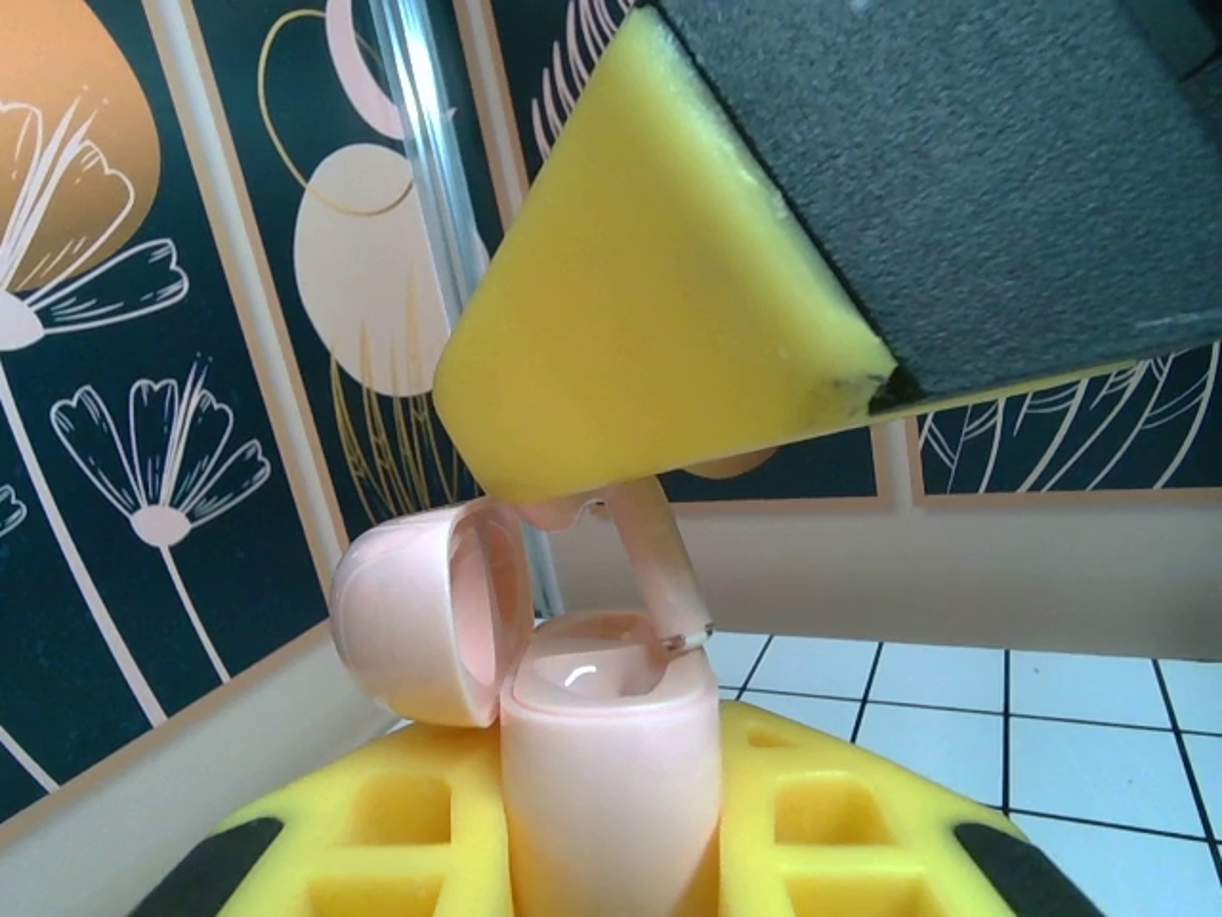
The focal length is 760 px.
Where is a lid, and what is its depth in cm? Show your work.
Location: (430, 591)
Endpoints: (421, 514), (442, 722)
Apparent span = sqrt((442 - 421)^2 + (722 - 514)^2) = 209 px
Real span: about 2.0 cm
Distance = focal length * real span / apparent span = 760 * 2.0 / 209 = 7.3 cm
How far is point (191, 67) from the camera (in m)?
0.59
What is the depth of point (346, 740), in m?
0.68
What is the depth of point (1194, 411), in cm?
57.8
